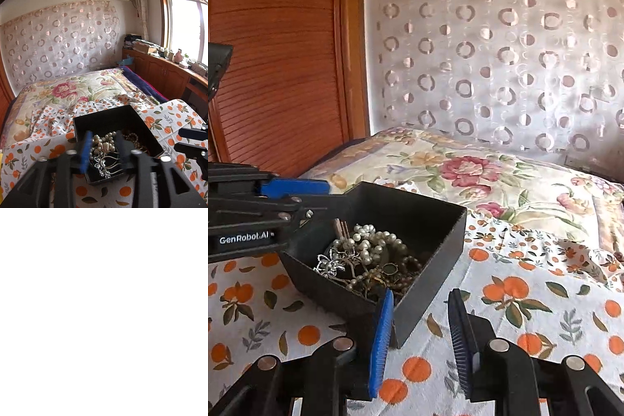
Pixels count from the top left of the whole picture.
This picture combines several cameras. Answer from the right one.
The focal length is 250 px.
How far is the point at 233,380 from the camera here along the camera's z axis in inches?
5.28

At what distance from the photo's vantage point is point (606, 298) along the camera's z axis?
0.190 meters

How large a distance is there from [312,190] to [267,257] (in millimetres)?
136

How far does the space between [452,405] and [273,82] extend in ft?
3.673

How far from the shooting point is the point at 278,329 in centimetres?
18.4

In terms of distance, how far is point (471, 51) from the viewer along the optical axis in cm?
162.5

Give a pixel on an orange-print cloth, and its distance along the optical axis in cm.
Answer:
[545, 327], 17.7 cm

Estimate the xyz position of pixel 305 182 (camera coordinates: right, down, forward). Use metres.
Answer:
(-0.089, -0.022, 0.193)

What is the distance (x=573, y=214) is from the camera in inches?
30.83

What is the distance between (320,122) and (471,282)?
1.157 m

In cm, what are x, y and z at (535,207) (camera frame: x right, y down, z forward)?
(42.0, -0.9, 82.0)

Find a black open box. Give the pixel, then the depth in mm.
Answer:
(422, 212), 250 mm

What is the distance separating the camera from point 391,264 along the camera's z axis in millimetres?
221

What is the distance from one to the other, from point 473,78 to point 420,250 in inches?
73.59

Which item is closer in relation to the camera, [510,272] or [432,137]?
[510,272]

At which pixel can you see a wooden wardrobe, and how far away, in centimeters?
(266, 60), 74.3 centimeters

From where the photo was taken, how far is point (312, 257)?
0.234 metres

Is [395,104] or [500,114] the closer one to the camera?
[500,114]

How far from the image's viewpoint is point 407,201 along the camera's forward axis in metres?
0.257

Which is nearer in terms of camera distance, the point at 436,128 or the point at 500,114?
the point at 500,114
